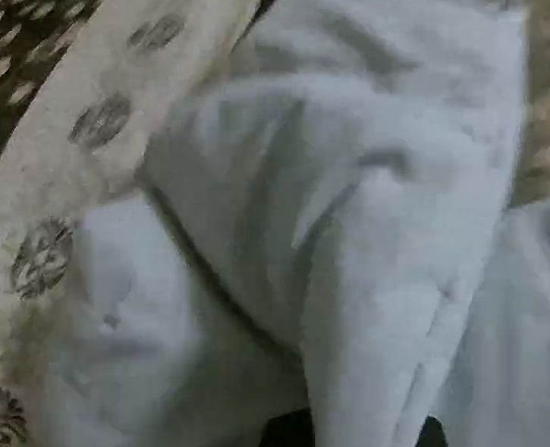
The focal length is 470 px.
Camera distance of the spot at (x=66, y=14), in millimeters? about 460 millimeters
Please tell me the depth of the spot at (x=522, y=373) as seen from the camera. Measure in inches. about 5.3 inches
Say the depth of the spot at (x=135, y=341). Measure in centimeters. about 13.9 centimeters
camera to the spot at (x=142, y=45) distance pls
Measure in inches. about 15.1 inches
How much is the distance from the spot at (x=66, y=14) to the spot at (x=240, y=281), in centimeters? about 47.1 centimeters
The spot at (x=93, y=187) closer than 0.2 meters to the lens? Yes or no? no
